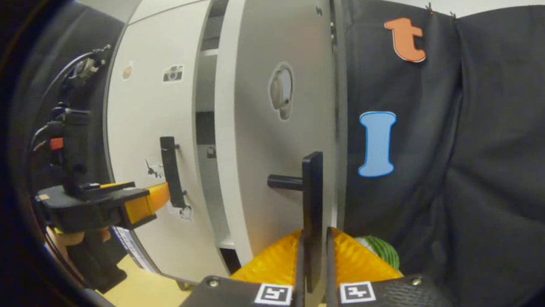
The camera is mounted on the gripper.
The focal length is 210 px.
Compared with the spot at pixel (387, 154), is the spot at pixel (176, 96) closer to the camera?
yes
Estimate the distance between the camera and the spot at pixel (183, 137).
31.1 centimeters
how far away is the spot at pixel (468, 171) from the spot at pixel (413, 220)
38.9 centimeters
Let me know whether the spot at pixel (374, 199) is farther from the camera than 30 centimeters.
yes
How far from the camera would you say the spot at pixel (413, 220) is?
75.2 centimeters
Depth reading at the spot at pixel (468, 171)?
52.7 centimeters
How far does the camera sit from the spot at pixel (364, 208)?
75.7 centimeters
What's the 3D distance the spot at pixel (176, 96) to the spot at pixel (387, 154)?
73.0 centimeters
